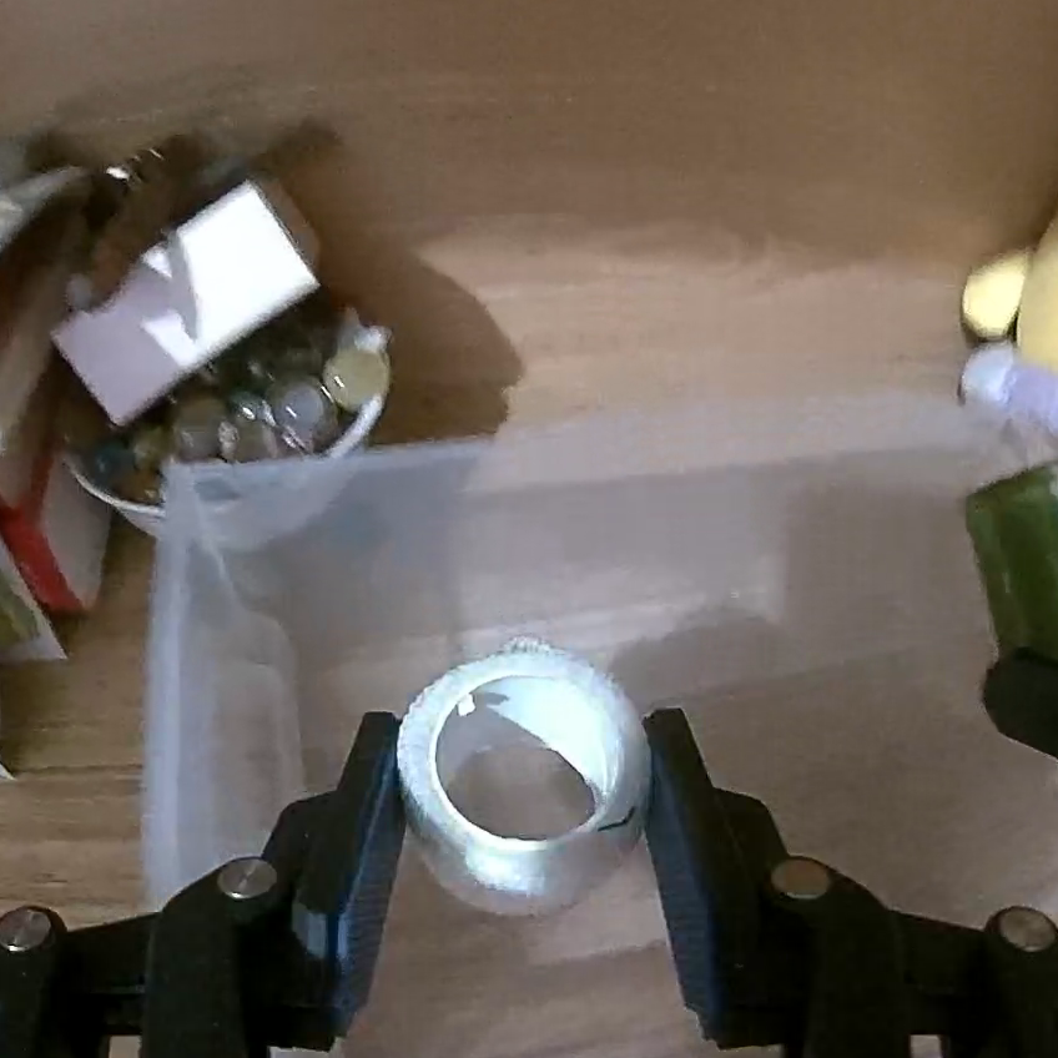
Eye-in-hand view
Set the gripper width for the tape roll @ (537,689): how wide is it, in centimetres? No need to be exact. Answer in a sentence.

The width of the tape roll @ (537,689) is 4 cm.

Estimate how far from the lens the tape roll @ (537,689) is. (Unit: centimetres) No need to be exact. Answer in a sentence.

The camera is separated from the tape roll @ (537,689) by 12 cm.

